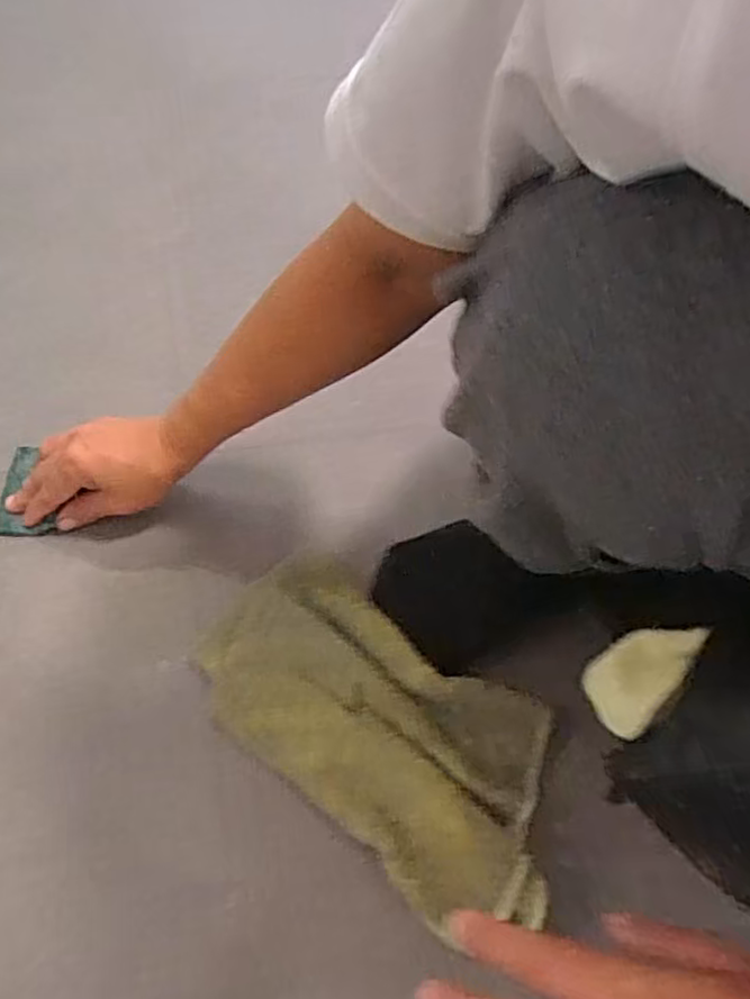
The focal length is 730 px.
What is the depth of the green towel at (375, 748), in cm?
42.6
